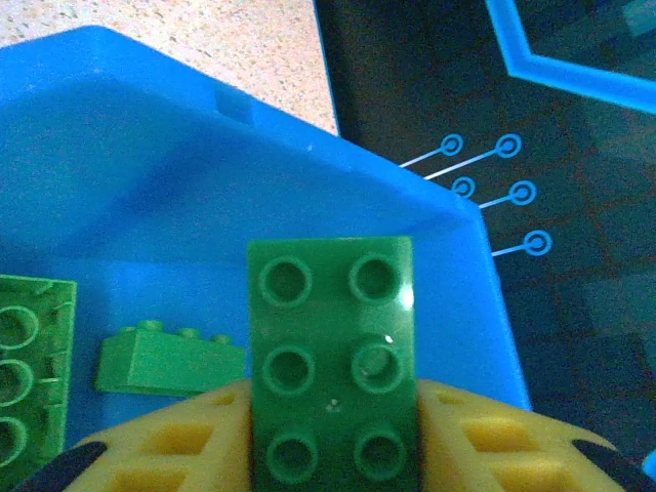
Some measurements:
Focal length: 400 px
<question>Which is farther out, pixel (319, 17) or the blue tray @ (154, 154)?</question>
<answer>Pixel (319, 17) is further.</answer>
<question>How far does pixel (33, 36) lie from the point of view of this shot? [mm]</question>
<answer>Roughly 173mm.</answer>
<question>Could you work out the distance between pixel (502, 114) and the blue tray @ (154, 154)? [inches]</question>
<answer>The distance is about 11in.</answer>
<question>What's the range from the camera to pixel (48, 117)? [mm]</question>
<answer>It's 75mm away.</answer>
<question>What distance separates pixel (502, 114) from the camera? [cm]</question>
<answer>Its depth is about 30cm.</answer>
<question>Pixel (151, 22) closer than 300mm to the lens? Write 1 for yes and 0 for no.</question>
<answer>1</answer>
